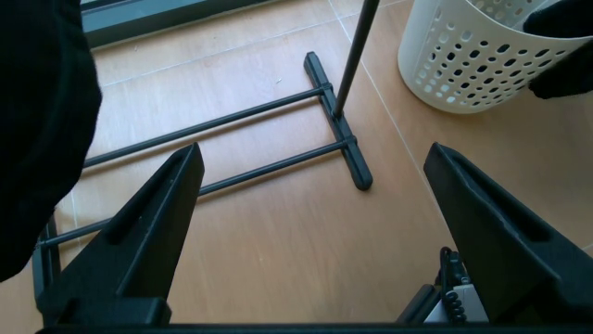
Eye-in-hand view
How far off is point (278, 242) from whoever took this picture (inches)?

approximately 27.1 inches

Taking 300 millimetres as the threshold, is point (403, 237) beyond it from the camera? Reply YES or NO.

YES

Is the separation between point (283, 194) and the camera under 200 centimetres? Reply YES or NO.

YES

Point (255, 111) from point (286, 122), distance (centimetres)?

approximately 8.5 centimetres

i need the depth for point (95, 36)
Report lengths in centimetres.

approximately 81.6 centimetres

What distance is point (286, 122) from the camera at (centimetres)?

approximately 78.2 centimetres

